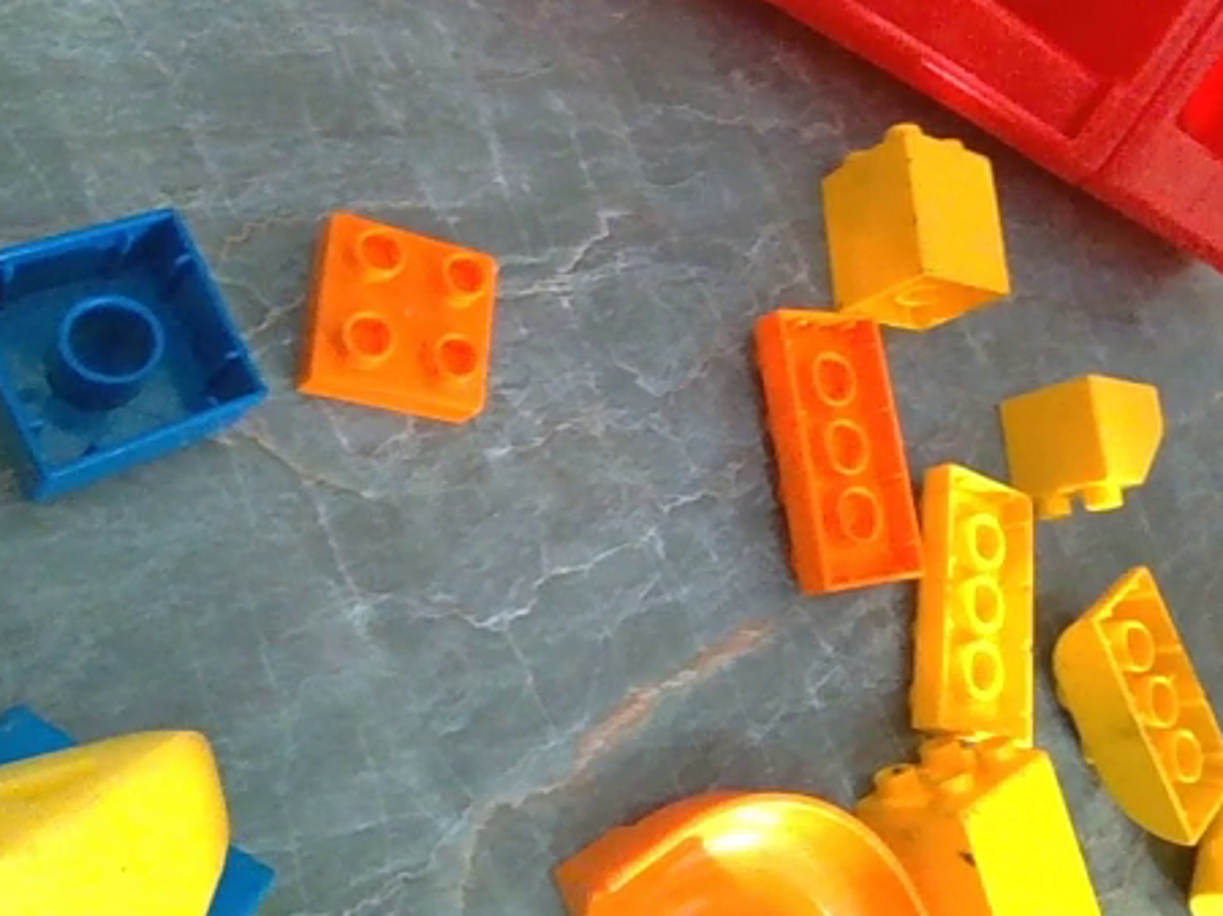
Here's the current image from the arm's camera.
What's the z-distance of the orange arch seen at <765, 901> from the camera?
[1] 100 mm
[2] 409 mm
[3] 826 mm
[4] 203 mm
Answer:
4
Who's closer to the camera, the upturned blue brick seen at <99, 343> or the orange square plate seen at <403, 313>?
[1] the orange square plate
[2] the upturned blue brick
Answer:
2
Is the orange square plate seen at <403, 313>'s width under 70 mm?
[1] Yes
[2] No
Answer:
1
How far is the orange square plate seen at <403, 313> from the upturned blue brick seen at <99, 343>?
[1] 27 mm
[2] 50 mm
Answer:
2
